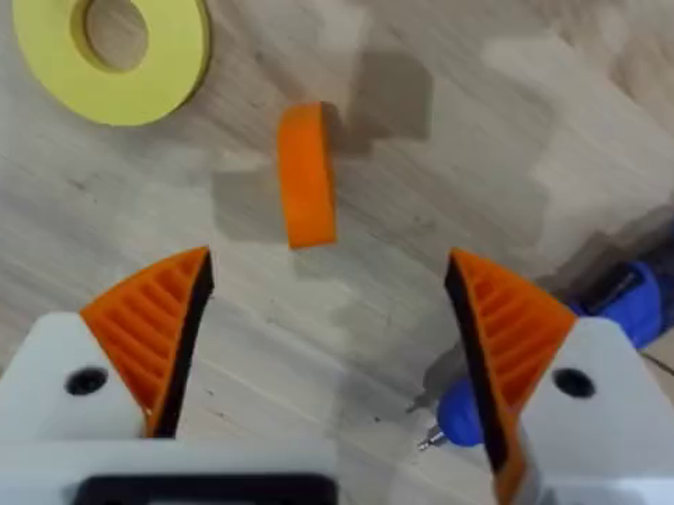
Camera distance of the point at column 619, row 199 (millimeters)?
296 millimetres
what depth is the screwdriver seen at column 648, row 281 at
In millimeters, please.
282 millimetres
Range to the point at column 41, row 63 (millimeters)?
241 millimetres
What depth does the camera see the point at column 362, row 309 at (millimeters)?
327 millimetres
What distance separates the point at column 152, row 126 from the camera (millimeters)?
272 millimetres
Give the depth of the point at column 353, row 184 relative to the camera. In millimeters, please.
289 millimetres
Looking at this photo, what's the depth of the point at column 626, row 97 (millimeters)?
270 millimetres
how far away is the point at column 25, row 229 from the camera in this shot
In millimeters, please.
298 millimetres
